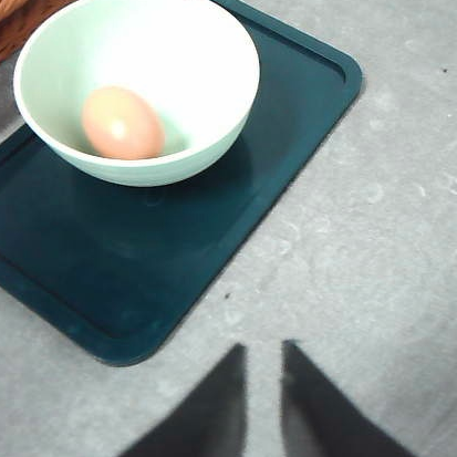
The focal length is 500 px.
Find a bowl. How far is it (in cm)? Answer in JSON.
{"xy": [163, 43], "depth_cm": 32.4}
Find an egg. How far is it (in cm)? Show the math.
Position in the image: (122, 126)
Endpoints: (82, 123), (161, 123)
Apparent size = 161 - 82 = 79 px
Real size ≈ 4.6 cm
Distance from the camera = focal length × real size / apparent size = 500 × 4.6 / 79 = 29.1 cm
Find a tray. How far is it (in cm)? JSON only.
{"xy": [112, 261], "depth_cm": 29.1}
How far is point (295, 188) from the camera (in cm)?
32.2
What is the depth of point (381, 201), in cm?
32.0
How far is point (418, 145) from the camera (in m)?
0.34
